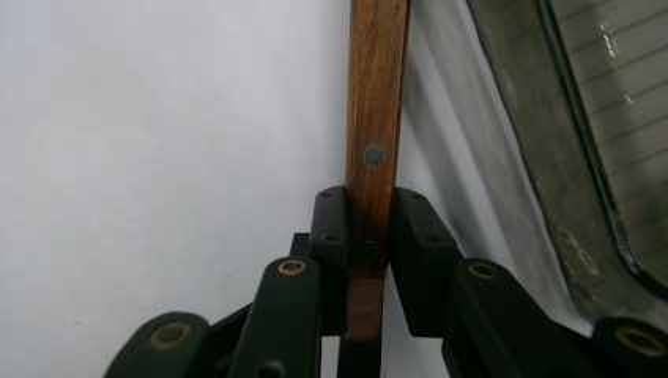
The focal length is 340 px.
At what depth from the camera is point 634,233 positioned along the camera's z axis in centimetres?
11.2

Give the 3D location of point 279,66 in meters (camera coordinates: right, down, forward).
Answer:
(-0.016, -0.037, 0.103)

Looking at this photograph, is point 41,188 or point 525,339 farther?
point 41,188

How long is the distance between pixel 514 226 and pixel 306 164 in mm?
70

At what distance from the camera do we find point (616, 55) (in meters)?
0.104

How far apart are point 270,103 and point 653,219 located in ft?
0.422

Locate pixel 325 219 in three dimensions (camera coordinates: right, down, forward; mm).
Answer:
(-2, 7, 77)

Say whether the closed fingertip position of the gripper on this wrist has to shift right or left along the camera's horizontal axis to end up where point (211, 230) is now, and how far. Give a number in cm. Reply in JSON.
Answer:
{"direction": "left", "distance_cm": 4.7}

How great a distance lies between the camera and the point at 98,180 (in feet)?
0.345

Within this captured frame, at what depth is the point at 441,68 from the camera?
10.5 cm

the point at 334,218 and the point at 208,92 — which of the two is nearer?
the point at 334,218

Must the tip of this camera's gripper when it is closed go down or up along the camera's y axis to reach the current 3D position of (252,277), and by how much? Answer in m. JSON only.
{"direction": "down", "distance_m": 0.022}

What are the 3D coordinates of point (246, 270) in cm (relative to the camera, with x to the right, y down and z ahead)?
(-2.8, 2.6, 10.9)

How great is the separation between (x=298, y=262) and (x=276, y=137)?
4.9 centimetres

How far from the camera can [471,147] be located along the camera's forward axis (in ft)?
0.353

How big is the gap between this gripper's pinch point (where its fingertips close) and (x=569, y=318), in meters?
0.080

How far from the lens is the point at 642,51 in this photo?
104 millimetres

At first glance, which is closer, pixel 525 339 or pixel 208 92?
pixel 525 339

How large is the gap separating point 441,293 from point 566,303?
7.3cm

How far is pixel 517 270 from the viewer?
112mm

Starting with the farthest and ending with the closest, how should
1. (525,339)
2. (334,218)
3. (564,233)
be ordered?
(564,233) → (334,218) → (525,339)

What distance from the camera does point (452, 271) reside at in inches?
2.68

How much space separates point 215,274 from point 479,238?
8.6 centimetres

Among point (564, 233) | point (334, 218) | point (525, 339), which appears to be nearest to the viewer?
point (525, 339)

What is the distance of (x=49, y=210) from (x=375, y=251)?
101mm

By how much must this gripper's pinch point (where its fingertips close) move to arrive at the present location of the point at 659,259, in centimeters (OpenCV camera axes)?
(9.9, 1.7, 0.0)

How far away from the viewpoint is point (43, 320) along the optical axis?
110 millimetres
